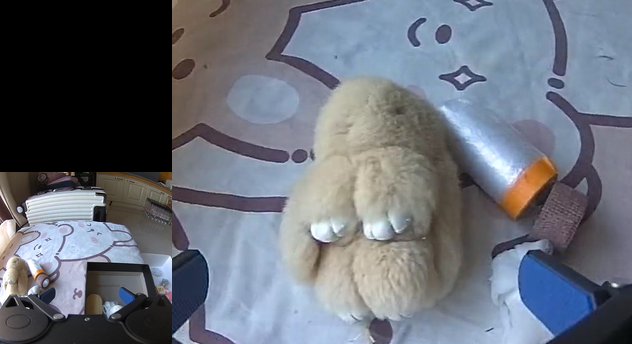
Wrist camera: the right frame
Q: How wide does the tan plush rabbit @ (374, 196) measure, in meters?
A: 0.104 m
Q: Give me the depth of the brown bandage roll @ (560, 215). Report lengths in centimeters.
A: 27.1 cm
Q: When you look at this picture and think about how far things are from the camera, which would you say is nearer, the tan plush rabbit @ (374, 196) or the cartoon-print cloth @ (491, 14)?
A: the tan plush rabbit
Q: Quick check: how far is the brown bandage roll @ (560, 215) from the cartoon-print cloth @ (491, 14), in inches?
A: 9.0 in
